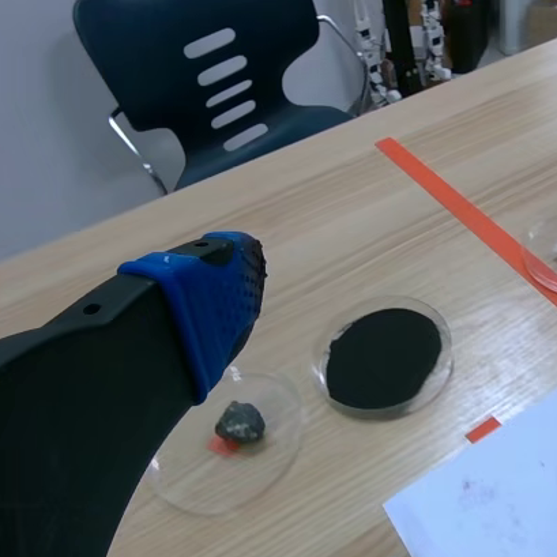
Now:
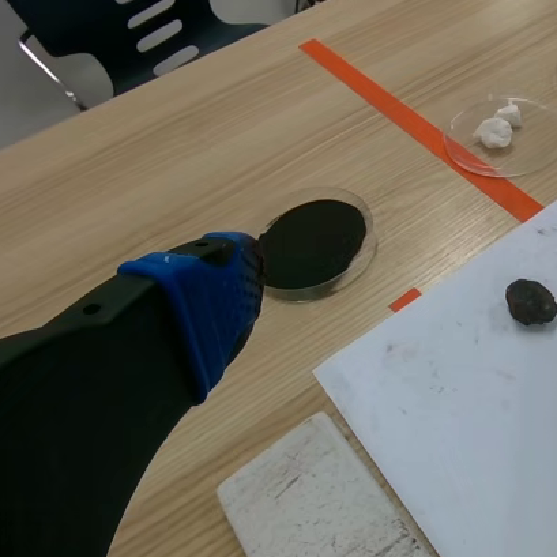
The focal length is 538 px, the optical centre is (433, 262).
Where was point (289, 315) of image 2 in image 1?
[358, 436]
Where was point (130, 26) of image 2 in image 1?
[208, 105]
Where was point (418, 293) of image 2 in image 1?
[497, 423]
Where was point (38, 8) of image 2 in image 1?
[131, 88]
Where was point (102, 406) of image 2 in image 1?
on the gripper
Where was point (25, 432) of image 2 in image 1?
on the gripper
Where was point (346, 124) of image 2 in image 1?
[421, 228]
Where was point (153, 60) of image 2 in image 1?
[224, 135]
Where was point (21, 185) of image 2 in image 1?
[100, 267]
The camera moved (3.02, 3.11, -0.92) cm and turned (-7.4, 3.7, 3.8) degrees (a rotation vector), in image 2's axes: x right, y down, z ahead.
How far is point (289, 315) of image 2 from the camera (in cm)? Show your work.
Match in image 1: (358, 436)
Lens distortion: small
Corrected for the turn = (358, 436) rotated by (7.4, -3.7, -3.8) degrees = (335, 369)
Shift in y = 369 - 315 = 54 px
Pixels from centre = 369 - 262 = 107 px
Depth = (focal length × move down - pixels from centre × move ahead) / shift = (538 × 3.11 - 107 × (-0.92)) / 54 = (1673.18 - (-98.44)) / 54 = 1771.62 / 54 = 32.8 cm
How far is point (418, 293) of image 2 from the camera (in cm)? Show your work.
Match in image 1: (497, 423)
Lens distortion: small
Corrected for the turn = (497, 423) rotated by (7.4, -3.7, -3.8) degrees = (469, 346)
Shift in y = 346 - 293 = 53 px
Pixels from centre = 346 - 262 = 84 px
Depth = (focal length × move down - pixels from centre × move ahead) / shift = (538 × 3.11 - 84 × (-0.92)) / 53 = (1673.18 - (-77.28)) / 53 = 1750.46 / 53 = 33.0 cm
